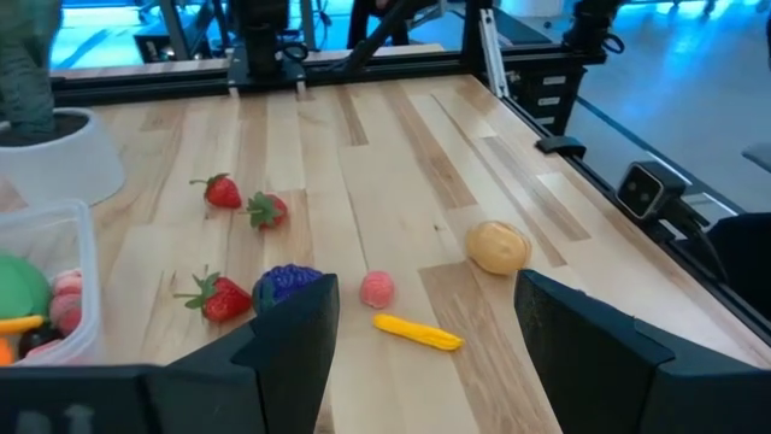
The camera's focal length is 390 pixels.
The distance from the small dark ball at 41,335 to the pink ball at 376,283 is 9.1 inches.
Along the camera's viewing axis, the pink ball at 376,283 is 12.1 inches out.
The small dark ball at 41,335 appears at a camera distance of 10.3 inches.
Side to side, the width of the pink ball at 376,283 is about 1.0 inches.
